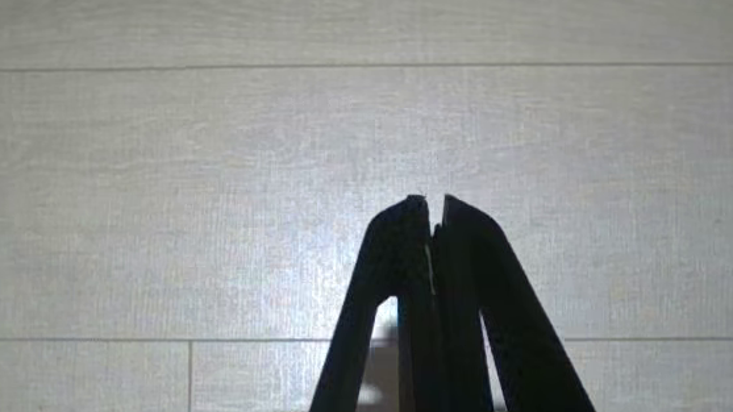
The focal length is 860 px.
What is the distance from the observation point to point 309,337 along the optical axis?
596mm

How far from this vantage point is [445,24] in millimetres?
631

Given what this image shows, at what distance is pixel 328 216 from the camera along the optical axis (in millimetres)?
610

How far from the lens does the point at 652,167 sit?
613mm

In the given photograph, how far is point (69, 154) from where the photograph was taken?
0.62 metres

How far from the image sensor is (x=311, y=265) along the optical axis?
1.983 feet

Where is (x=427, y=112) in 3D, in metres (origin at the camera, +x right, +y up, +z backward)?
(0.044, 0.067, -0.621)

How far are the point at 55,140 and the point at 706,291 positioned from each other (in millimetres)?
478

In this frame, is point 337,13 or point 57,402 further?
point 337,13

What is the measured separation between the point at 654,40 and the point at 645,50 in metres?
0.01

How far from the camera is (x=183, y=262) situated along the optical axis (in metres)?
0.61

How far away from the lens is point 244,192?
2.012 ft

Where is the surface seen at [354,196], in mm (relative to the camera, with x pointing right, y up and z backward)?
(-8, 6, -612)

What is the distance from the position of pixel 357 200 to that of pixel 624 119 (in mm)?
200

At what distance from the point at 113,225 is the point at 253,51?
0.529ft

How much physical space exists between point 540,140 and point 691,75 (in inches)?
4.70

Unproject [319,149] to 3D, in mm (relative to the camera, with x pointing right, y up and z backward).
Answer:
(-34, 40, -618)

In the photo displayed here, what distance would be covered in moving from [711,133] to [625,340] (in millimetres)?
161

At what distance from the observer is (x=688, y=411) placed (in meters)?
0.59

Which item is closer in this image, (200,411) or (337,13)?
(200,411)
